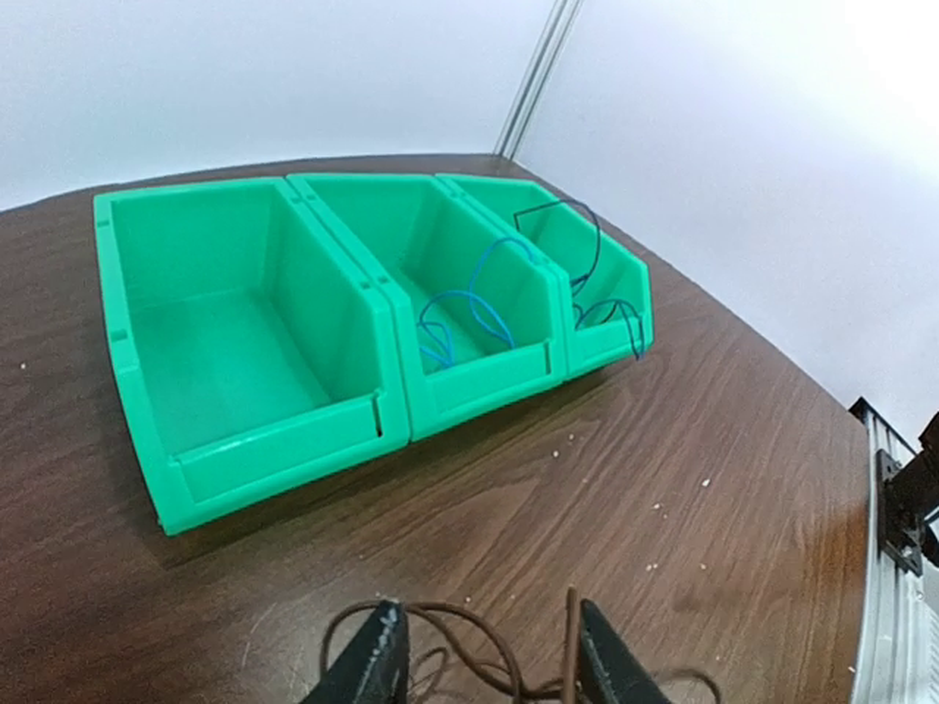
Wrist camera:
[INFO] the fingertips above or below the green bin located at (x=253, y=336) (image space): below
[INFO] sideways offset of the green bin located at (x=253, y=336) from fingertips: left 0.142 meters
